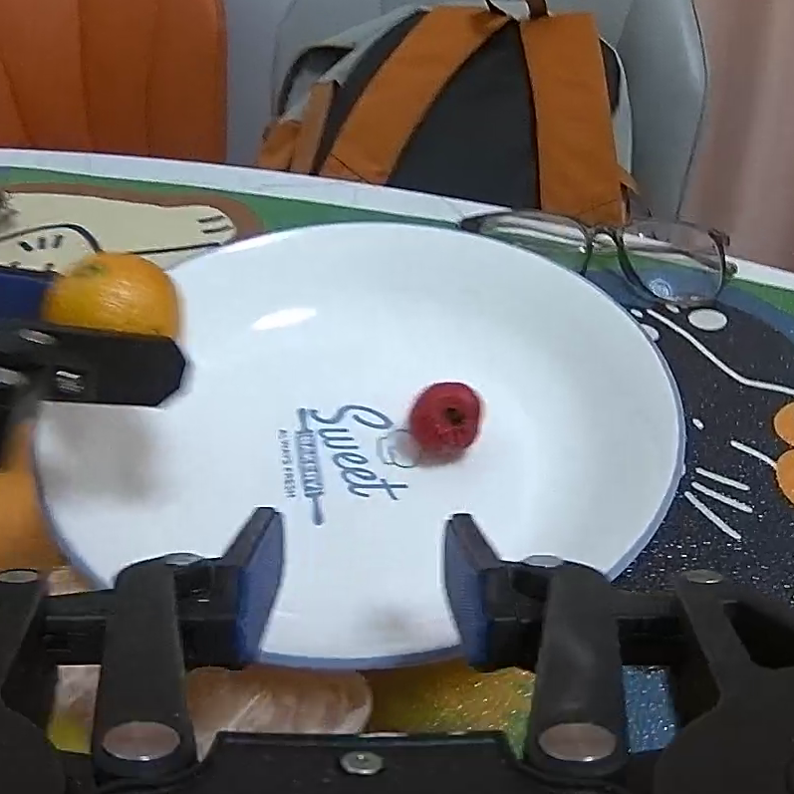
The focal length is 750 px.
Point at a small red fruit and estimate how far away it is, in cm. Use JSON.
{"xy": [443, 421], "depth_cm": 24.2}
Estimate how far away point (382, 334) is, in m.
0.30
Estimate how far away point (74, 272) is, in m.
0.19
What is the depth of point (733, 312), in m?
0.33
